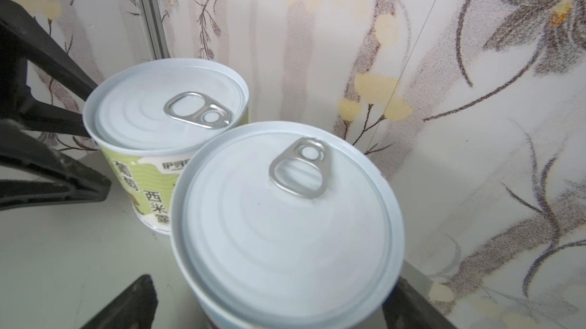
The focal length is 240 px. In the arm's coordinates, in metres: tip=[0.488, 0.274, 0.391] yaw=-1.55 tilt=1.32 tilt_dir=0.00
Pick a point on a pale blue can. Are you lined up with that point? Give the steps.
Pale blue can: at (286, 223)
Where the gripper would land if it went straight down: (265, 289)
Gap right in the image ~ 0.004 m
Gap up in the image ~ 0.006 m
Image right, in the arm's axes = (cos(yaw), sin(yaw)) = (cos(-1.55), sin(-1.55)) = (0.021, -1.000)
Image up, in the arm's axes = (-sin(yaw), cos(yaw)) = (1.000, 0.021)
Move = gap right * image right + gap up * image up = 0.004 * (0.021, -1.000) + 0.006 * (1.000, 0.021) = (0.006, -0.004) m
Goal = tip + move = (0.488, 0.274) + (0.006, -0.004) = (0.494, 0.270) m
Distance to move = sqrt(0.006**2 + (-0.004)**2) = 0.007 m
Lined up (within 0.02 m)? 0.007 < 0.02, so yes
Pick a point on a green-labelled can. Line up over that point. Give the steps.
Green-labelled can: at (153, 124)
Where the gripper would land if it went straight down: (265, 289)
Gap right in the image ~ -0.053 m
Gap up in the image ~ 0.052 m
Image right, in the arm's axes = (cos(yaw), sin(yaw)) = (cos(-1.55), sin(-1.55)) = (0.021, -1.000)
Image up, in the arm's axes = (-sin(yaw), cos(yaw)) = (1.000, 0.021)
Move = gap right * image right + gap up * image up = -0.053 * (0.021, -1.000) + 0.052 * (1.000, 0.021) = (0.051, 0.054) m
Goal = tip + move = (0.488, 0.274) + (0.051, 0.054) = (0.539, 0.328) m
Distance to move = sqrt(0.051**2 + 0.054**2) = 0.074 m
Lined up before moving (within 0.02 m)? 0.074 >= 0.02, so no
